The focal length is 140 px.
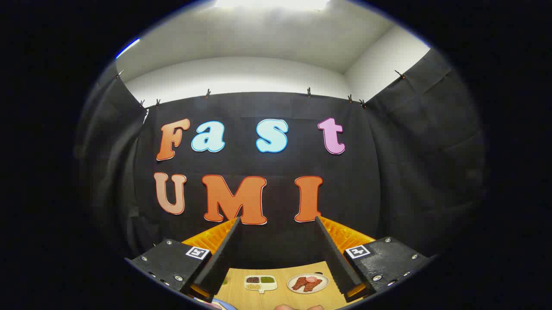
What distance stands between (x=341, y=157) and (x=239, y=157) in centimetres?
61.7

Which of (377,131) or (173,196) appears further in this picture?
(377,131)

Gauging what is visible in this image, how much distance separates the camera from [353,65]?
1628mm

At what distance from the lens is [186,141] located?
30.56 inches

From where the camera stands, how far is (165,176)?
0.712 m

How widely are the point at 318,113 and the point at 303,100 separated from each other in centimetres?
15.8

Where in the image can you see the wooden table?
(280, 297)

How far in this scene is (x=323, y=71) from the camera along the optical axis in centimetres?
178.2

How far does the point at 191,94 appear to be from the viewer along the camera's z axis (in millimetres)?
1232

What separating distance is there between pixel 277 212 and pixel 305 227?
191 millimetres

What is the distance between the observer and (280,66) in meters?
1.660

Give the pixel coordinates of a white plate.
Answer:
[307, 283]

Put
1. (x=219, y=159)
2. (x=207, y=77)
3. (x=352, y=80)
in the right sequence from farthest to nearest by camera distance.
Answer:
(x=352, y=80) → (x=207, y=77) → (x=219, y=159)

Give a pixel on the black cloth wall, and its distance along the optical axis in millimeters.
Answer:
[276, 163], 777 millimeters

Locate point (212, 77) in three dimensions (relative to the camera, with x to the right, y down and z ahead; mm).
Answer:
(-874, -1247, 1378)

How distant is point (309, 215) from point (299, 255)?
29.8 centimetres

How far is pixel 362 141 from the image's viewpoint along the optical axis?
0.877 m

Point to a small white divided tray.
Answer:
(261, 283)

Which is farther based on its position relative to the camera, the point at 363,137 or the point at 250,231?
the point at 363,137

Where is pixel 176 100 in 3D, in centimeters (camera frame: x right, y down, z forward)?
(-89.1, -59.3, 86.1)

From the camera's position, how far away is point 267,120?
0.838 meters
